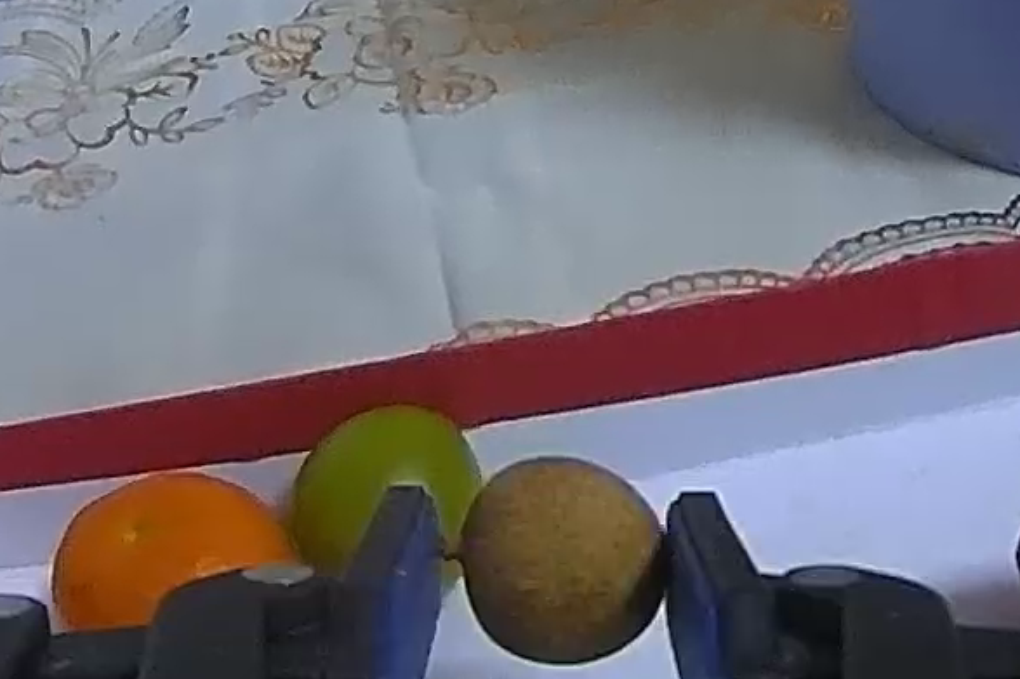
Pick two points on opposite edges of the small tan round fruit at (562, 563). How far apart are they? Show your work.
Physical size: about 2.3 cm
Edges: (562, 457), (562, 664)
Apparent size = 664 - 457 = 207 px
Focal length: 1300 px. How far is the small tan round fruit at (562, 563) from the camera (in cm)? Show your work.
Depth = focal length * physical size / apparent size = 1300 * 2.3 / 207 = 14.4 cm
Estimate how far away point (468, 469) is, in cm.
22.2
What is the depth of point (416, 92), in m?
0.396
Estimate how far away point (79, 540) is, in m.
0.209
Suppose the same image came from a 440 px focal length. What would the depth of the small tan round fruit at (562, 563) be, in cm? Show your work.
Depth = focal length * physical size / apparent size = 440 * 2.3 / 207 = 4.9 cm
